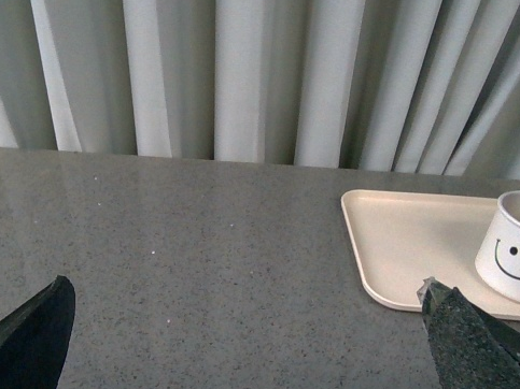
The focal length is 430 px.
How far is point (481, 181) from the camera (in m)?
0.656
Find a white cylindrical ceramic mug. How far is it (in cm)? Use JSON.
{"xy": [514, 256], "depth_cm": 41.5}
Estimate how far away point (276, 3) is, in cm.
57.5
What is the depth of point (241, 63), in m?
0.607
